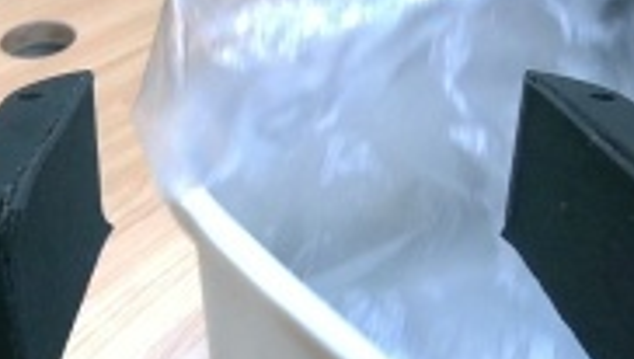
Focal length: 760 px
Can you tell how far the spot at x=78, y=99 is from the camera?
0.096 m
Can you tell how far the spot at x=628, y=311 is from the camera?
0.086 m
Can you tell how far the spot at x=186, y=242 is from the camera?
0.352 m
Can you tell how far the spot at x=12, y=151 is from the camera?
0.082 m
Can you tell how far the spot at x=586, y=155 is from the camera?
0.091 m
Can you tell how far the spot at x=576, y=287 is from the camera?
0.095 m
